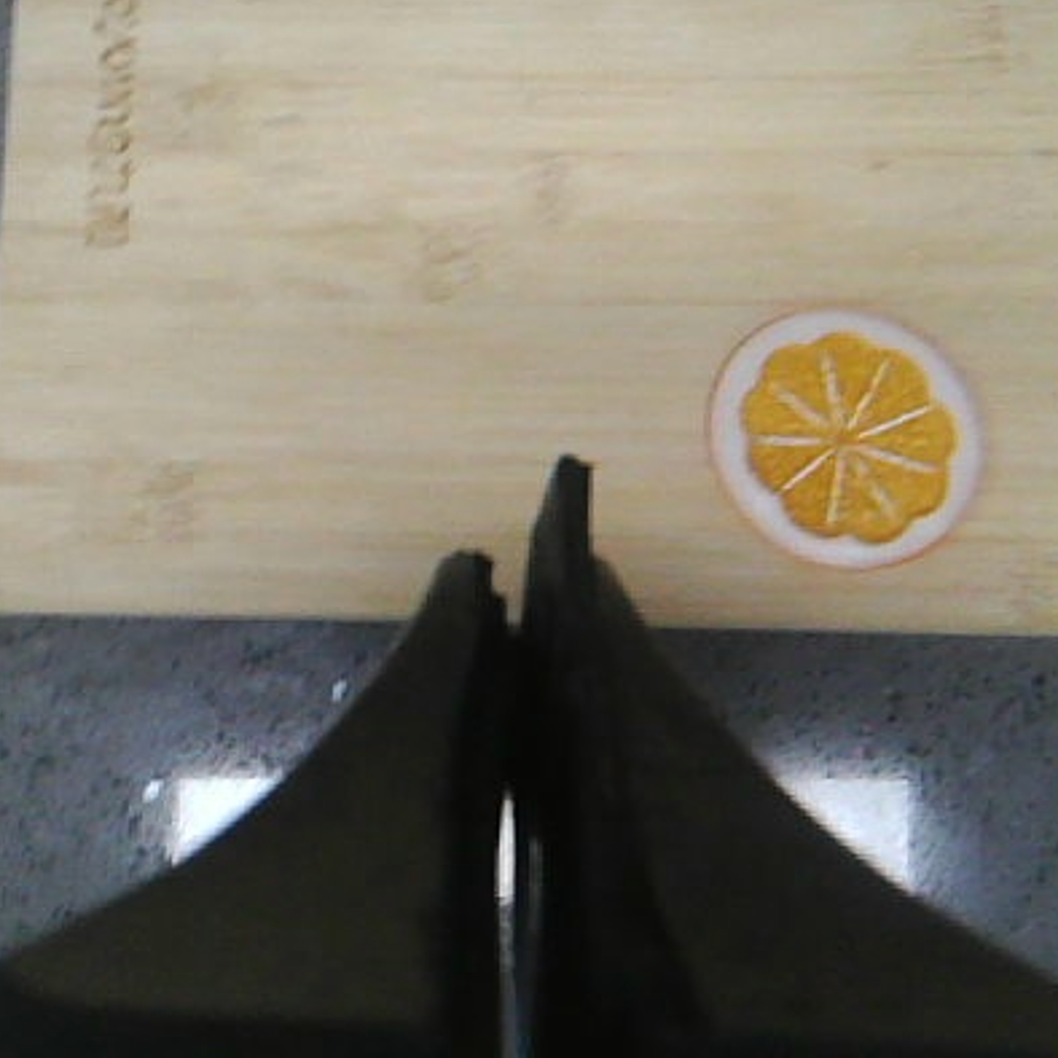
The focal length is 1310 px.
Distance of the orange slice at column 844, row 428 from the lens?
28.9 cm.
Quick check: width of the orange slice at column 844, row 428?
That'd be about 5.8 cm.
